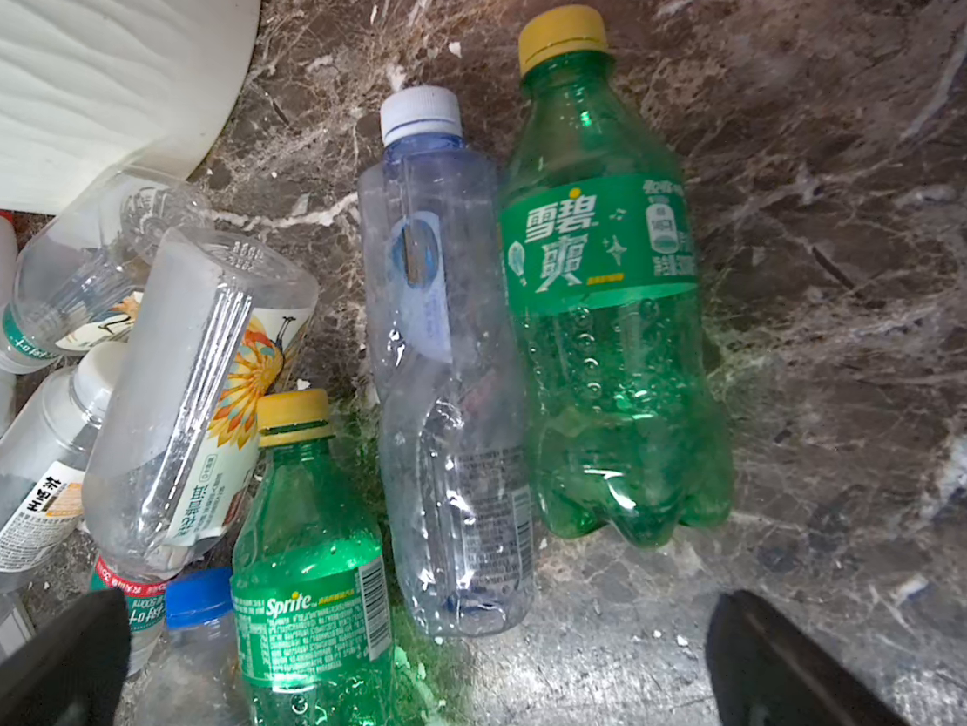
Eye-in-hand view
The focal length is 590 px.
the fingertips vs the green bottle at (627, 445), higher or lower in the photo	Lower
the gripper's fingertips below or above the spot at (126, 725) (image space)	Above
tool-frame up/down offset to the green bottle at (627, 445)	Down 2.5 cm
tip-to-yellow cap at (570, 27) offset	Right 5.1 cm, up 7.2 cm, forward 15.1 cm
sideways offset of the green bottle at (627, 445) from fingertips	Right 6.0 cm
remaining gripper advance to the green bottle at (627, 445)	6.8 cm
